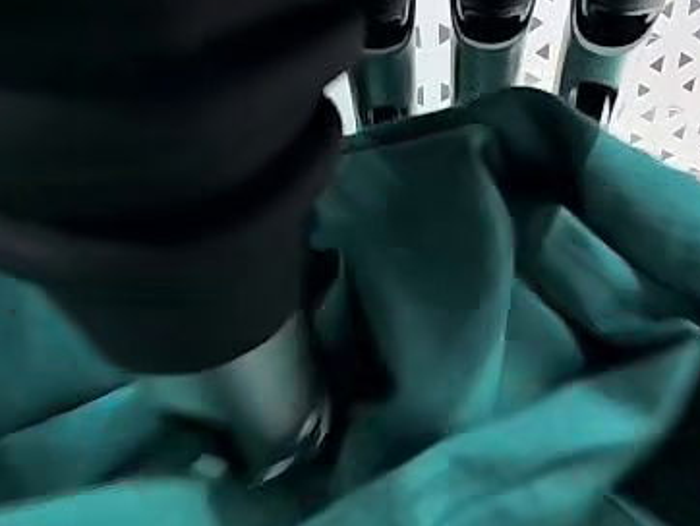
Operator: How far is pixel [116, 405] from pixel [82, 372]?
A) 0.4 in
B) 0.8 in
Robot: A
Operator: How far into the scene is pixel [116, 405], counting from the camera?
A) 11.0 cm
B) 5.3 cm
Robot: A
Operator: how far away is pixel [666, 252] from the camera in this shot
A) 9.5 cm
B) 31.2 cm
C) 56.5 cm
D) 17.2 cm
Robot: A
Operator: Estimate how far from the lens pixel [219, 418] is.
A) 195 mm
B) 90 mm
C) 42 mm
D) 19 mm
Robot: B
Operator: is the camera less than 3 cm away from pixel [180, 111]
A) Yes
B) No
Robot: B
